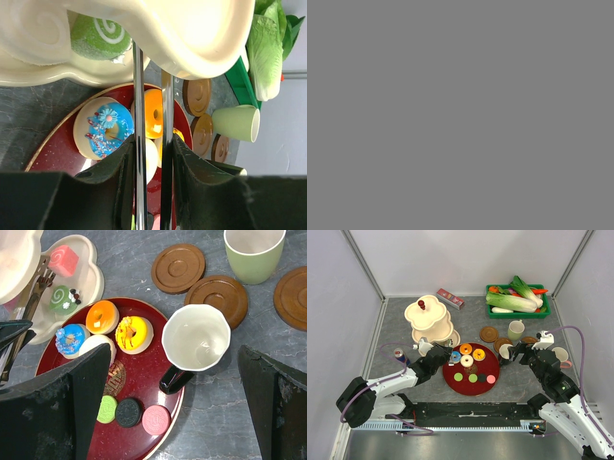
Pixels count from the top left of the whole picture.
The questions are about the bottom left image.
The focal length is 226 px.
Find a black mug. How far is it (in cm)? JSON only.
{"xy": [194, 336], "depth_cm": 33.6}
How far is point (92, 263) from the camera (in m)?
0.506
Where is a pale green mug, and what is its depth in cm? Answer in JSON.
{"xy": [254, 242], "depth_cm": 37.0}
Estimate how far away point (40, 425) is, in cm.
7.3
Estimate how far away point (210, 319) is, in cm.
29.7
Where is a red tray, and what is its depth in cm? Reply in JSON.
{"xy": [137, 382], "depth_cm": 38.7}
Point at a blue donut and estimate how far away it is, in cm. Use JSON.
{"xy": [69, 339], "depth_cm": 42.9}
